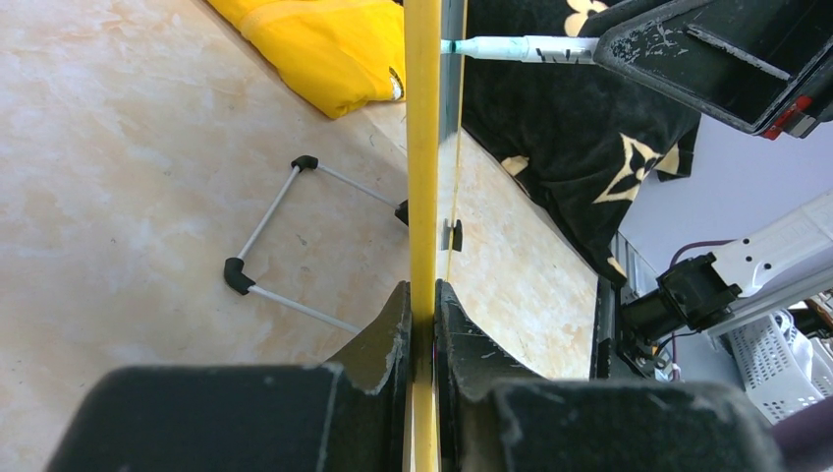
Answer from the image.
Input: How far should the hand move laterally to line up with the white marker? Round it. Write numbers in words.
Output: right: five centimetres
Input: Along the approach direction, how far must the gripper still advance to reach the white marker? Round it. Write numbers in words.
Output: nine centimetres
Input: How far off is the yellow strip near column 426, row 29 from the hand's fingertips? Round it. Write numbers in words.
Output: nine centimetres
